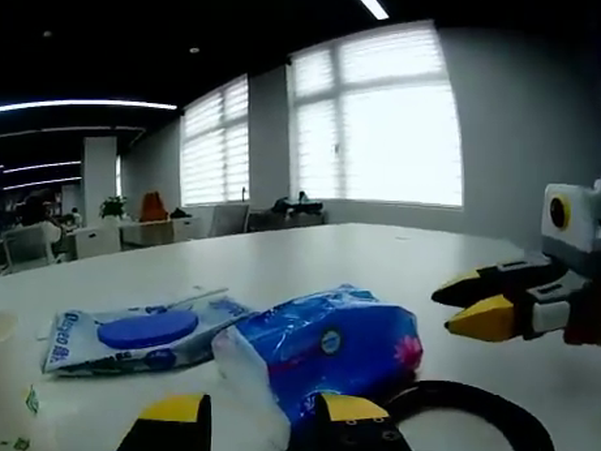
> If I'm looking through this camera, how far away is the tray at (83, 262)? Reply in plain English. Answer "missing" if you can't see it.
missing
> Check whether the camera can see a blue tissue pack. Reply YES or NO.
YES
